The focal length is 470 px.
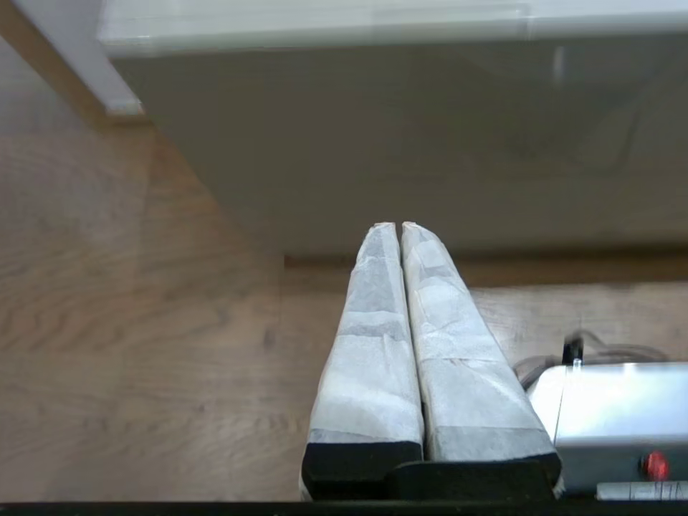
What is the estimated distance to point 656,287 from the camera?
88.2 cm

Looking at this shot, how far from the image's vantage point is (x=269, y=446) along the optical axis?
843 millimetres

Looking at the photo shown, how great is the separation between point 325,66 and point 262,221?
14.00 inches

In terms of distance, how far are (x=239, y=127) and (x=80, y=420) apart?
0.725 meters

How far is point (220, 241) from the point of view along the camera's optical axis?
99.2cm

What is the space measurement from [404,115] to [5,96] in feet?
3.825

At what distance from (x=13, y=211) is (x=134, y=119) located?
337mm

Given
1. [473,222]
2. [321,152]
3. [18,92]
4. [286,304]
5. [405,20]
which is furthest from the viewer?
[18,92]

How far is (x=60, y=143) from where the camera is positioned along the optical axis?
3.618 ft

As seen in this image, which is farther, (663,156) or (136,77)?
(663,156)

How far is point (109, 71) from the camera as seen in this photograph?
0.952m

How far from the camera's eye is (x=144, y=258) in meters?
0.993

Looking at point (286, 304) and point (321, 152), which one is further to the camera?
point (286, 304)

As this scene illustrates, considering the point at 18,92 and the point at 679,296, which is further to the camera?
the point at 18,92

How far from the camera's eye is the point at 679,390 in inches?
23.42

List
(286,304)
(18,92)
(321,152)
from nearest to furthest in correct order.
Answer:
1. (321,152)
2. (286,304)
3. (18,92)

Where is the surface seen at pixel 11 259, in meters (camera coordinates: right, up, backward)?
(-0.719, -0.002, -1.019)

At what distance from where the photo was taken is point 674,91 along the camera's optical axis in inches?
16.92

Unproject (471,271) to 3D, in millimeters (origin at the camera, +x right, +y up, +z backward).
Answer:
(254, -28, -924)

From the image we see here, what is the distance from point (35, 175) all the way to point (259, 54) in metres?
0.940

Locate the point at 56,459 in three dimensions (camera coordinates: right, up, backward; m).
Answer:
(-0.542, -0.380, -0.883)

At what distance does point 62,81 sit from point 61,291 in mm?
431

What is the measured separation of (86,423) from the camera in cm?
89.4
